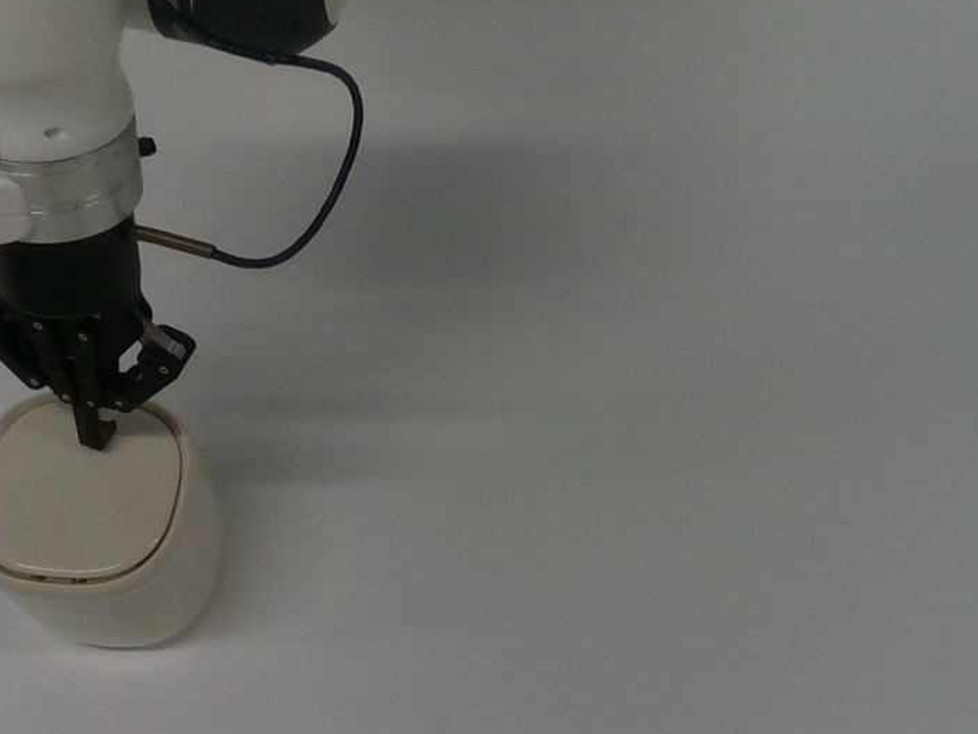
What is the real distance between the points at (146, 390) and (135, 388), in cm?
0.7
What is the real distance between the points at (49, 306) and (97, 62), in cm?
14.0
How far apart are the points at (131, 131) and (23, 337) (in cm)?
17.6
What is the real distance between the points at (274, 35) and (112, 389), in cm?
23.3
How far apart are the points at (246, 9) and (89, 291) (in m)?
0.16
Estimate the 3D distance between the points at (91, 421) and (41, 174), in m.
0.20
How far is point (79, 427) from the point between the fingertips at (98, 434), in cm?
2.1
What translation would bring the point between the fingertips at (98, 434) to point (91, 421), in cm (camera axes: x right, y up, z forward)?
0.4, 0.7, -2.6
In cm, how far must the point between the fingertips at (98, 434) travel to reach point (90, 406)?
4.3
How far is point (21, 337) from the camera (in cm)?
70.6
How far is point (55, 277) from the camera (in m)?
0.62
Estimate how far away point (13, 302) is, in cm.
63.5
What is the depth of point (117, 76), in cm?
57.0
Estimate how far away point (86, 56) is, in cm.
53.6
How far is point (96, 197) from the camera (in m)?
0.59
